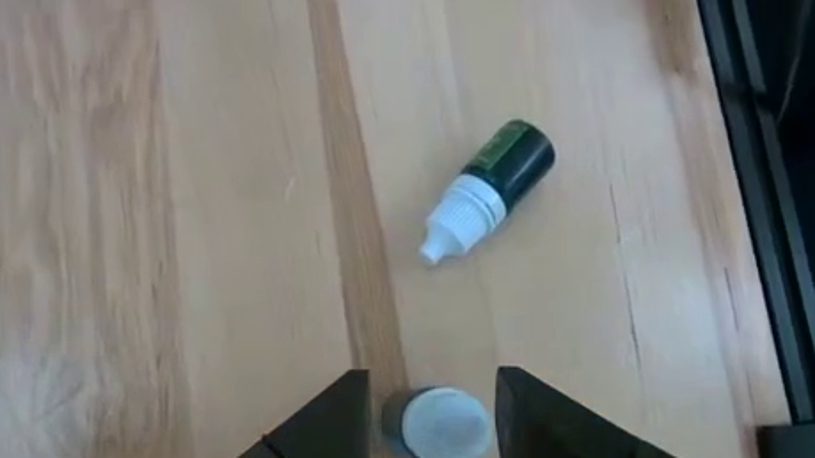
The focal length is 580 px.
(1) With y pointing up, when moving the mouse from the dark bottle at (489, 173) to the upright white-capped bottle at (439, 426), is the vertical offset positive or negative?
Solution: Negative.
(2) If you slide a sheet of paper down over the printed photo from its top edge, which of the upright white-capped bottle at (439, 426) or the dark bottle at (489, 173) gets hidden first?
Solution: The dark bottle.
